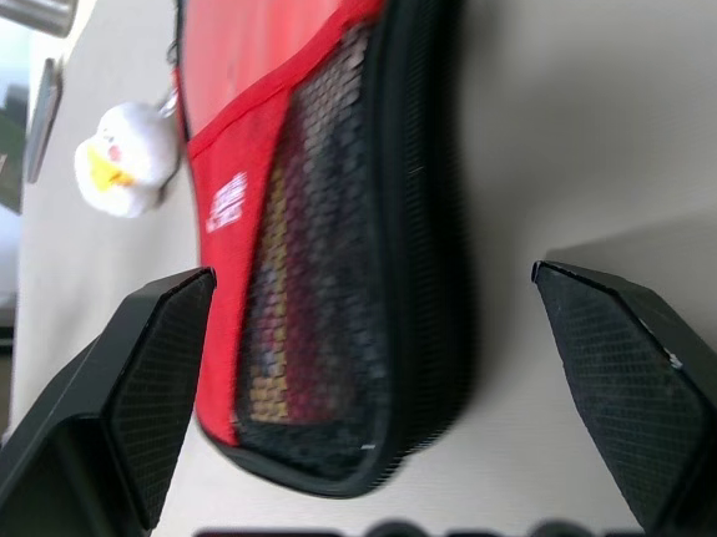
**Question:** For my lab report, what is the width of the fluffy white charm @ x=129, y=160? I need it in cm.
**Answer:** It's about 4.5 cm across.

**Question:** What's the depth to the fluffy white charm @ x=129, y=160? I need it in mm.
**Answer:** About 257 mm.

